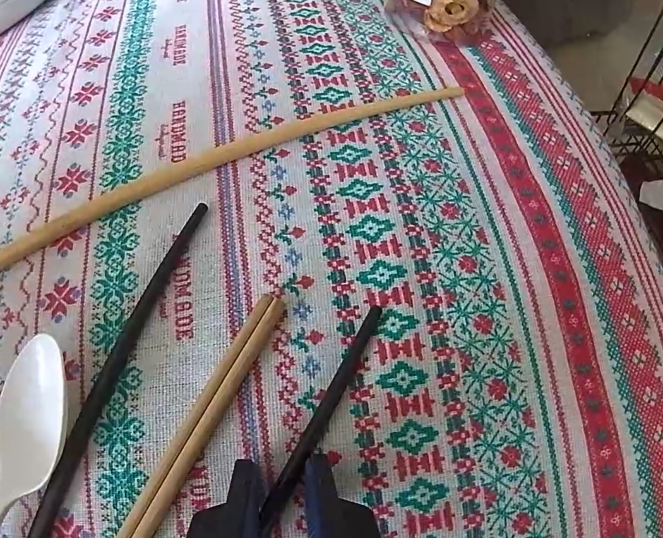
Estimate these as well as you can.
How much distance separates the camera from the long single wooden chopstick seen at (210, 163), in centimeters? approx. 16 cm
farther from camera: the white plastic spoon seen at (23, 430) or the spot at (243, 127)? the spot at (243, 127)
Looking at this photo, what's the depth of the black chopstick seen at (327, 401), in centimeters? approx. 12 cm
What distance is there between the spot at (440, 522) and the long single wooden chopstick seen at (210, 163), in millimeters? approx. 151 mm
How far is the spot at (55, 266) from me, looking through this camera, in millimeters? approx. 145 mm
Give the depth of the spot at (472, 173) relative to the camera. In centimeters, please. approx. 17 cm
